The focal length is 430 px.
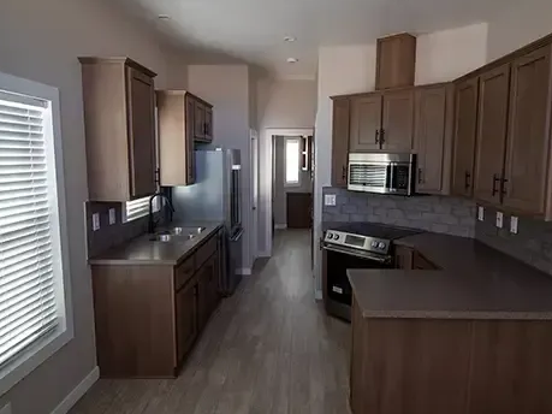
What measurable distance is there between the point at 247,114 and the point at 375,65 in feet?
6.51

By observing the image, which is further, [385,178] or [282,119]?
[282,119]

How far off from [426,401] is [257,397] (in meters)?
1.17

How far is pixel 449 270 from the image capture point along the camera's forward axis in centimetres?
282

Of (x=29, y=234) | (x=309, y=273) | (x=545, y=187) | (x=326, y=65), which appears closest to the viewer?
(x=545, y=187)

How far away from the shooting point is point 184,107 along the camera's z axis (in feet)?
13.9

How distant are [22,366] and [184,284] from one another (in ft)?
4.07

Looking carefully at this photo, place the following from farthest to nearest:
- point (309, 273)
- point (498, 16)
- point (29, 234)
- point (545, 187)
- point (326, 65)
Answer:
1. point (309, 273)
2. point (326, 65)
3. point (498, 16)
4. point (29, 234)
5. point (545, 187)

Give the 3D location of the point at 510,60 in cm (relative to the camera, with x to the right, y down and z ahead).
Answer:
(140, -87, 251)

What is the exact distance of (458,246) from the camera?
359 cm

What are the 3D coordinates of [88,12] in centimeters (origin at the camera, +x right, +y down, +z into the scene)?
(-133, -138, 321)

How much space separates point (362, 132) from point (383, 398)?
262 cm

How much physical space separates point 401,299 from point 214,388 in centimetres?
160

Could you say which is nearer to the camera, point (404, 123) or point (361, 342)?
point (361, 342)

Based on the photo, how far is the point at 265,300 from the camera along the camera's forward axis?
5013 millimetres

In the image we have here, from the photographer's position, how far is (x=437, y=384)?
91.3 inches

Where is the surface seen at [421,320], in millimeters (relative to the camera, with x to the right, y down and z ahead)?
(785, 612, 2276)

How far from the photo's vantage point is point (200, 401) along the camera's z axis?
9.67 feet

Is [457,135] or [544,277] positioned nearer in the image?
[544,277]

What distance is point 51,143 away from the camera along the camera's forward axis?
271 centimetres

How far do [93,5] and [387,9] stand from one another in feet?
7.25

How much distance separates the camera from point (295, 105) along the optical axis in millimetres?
6717

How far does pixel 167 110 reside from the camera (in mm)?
4251
